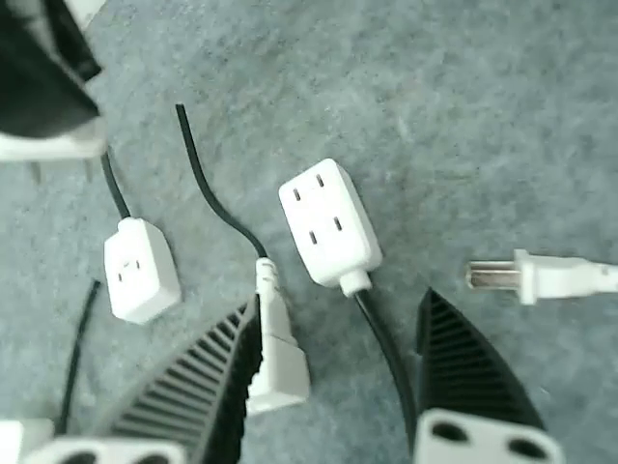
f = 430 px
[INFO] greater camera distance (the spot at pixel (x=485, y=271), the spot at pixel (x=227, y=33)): the spot at pixel (x=227, y=33)
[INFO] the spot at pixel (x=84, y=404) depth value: 224 millimetres
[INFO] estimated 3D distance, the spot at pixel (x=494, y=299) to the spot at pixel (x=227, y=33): 245 millimetres
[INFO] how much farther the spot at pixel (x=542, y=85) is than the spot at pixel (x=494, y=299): 25 millimetres
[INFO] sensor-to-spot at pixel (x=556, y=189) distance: 160 millimetres
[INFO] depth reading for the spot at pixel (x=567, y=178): 160 millimetres
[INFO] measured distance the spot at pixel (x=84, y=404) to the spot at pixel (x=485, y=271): 205 millimetres
